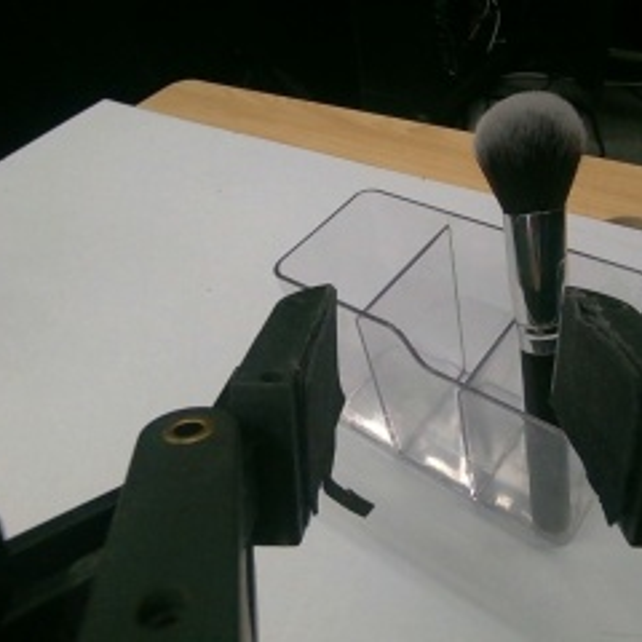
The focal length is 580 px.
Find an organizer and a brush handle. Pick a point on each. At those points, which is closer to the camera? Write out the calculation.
Organizer: at (413, 311), depth ≈ 24.2 cm
Brush handle: at (547, 448), depth ≈ 18.3 cm
Compare the depths: 18.3 < 24.2
Closer: brush handle
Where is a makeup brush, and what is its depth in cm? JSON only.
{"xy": [530, 127], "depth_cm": 17.7}
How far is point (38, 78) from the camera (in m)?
0.880
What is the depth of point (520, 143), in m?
0.177
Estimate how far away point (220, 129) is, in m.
0.528
